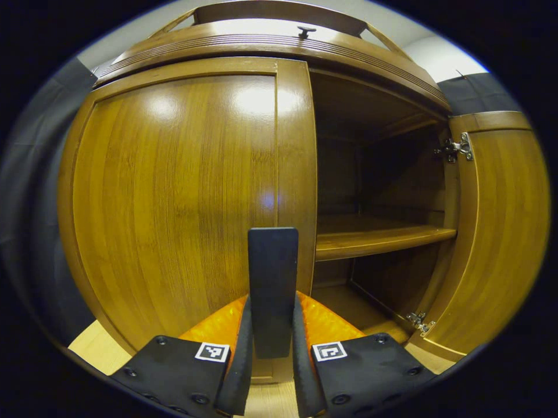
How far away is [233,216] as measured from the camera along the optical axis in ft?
0.474

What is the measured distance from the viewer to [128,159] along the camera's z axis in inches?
4.69

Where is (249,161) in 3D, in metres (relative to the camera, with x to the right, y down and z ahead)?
(-0.024, -0.043, 0.143)

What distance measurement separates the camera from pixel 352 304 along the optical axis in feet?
1.431

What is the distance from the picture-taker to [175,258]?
0.450ft

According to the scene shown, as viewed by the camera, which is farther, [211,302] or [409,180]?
[409,180]

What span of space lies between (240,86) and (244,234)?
0.495ft

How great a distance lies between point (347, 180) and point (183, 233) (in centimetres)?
48.0

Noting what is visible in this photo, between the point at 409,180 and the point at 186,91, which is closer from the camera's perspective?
the point at 186,91

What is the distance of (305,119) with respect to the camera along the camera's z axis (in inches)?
5.78

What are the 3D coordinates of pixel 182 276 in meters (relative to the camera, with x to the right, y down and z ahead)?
(-0.085, 0.068, 0.139)

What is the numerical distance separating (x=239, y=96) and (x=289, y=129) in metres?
0.058

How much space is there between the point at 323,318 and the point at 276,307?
33mm

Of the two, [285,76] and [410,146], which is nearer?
[285,76]

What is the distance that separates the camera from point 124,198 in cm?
12.2

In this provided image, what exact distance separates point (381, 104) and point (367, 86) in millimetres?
61

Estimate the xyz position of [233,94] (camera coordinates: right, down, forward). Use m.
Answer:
(-0.039, -0.115, 0.132)

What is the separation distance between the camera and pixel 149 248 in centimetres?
13.1

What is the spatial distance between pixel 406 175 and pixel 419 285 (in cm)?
26.7

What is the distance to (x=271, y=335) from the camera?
10.9 cm

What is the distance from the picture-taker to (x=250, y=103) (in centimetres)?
13.6
